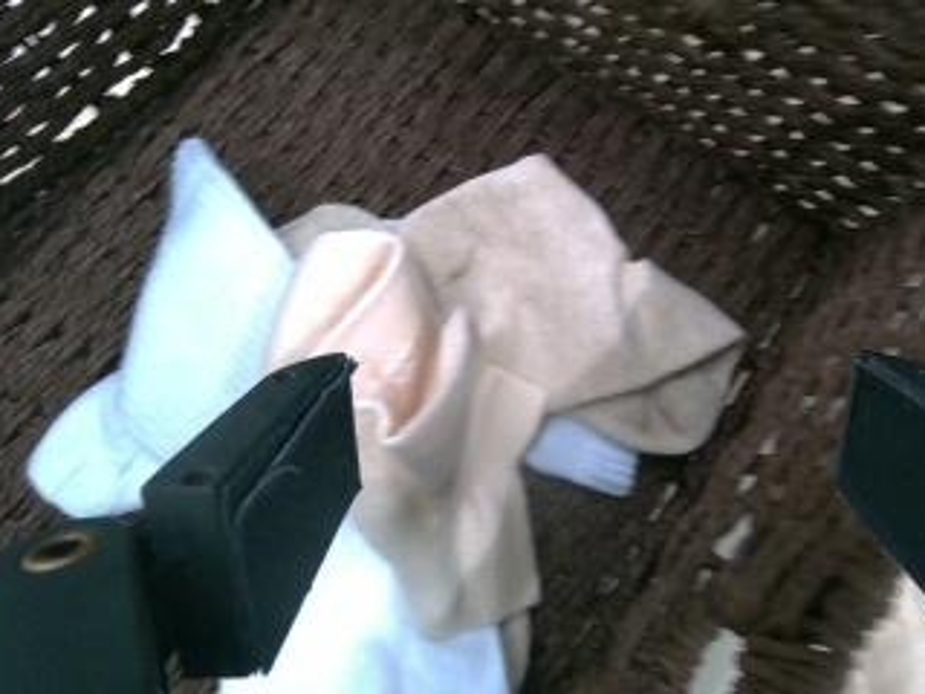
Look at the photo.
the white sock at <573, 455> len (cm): 3
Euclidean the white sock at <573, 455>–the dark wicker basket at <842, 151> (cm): 13
